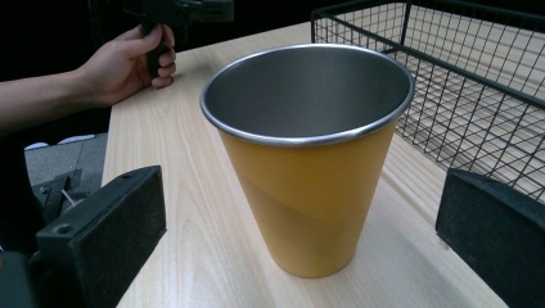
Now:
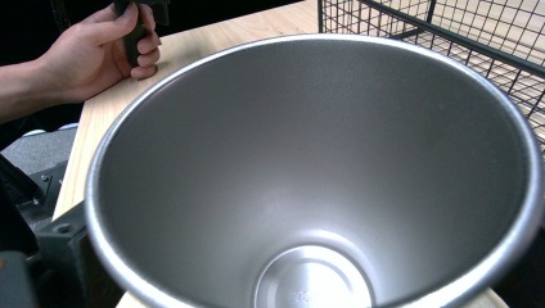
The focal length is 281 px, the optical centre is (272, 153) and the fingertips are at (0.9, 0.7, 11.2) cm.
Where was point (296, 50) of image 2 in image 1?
[299, 51]
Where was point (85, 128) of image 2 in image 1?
[116, 126]
